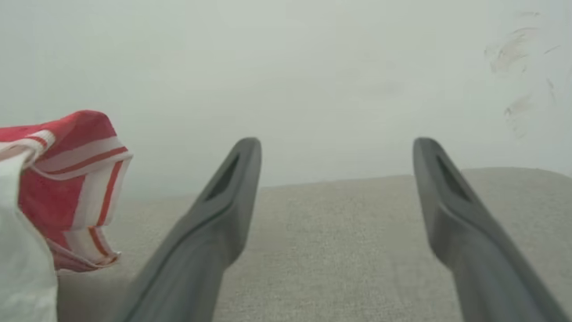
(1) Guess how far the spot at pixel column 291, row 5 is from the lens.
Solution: 526mm
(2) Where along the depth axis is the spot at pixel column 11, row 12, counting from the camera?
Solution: 562mm
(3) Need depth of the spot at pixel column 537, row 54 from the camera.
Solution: 524mm
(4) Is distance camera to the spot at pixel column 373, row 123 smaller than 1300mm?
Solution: yes
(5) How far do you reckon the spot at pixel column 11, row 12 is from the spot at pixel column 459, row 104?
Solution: 671mm
